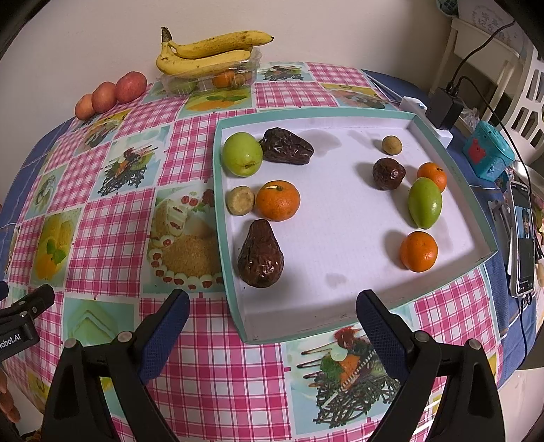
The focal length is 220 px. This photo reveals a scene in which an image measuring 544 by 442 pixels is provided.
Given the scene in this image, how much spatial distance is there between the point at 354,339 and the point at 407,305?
0.058 metres

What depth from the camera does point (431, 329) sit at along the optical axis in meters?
0.137

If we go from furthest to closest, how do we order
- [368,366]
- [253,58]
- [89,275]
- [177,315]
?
[253,58] > [89,275] > [368,366] > [177,315]

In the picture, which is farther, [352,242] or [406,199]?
[406,199]

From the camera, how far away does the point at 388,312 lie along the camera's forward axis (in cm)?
7.8

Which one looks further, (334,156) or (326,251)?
(334,156)

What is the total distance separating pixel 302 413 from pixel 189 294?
13.2 centimetres

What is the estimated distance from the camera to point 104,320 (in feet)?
0.472

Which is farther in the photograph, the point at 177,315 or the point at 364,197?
the point at 364,197

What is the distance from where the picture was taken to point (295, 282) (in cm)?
16.5

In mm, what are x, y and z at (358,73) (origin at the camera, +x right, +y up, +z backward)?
(198, 344, -383)

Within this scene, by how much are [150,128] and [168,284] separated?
248mm

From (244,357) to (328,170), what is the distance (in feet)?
0.641

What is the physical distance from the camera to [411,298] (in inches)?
6.02

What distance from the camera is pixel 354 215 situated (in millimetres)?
194

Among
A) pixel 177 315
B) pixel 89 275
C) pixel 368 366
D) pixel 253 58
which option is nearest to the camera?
pixel 177 315

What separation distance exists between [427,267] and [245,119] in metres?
0.244

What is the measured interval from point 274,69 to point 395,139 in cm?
31.7

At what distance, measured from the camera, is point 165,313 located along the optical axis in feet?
0.264

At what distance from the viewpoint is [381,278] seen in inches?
6.46

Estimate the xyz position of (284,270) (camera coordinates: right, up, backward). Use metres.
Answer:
(0.010, -0.040, -0.170)

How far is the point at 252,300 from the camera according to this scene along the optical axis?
0.158 m

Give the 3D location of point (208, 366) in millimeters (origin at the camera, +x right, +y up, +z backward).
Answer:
(-48, -111, -132)
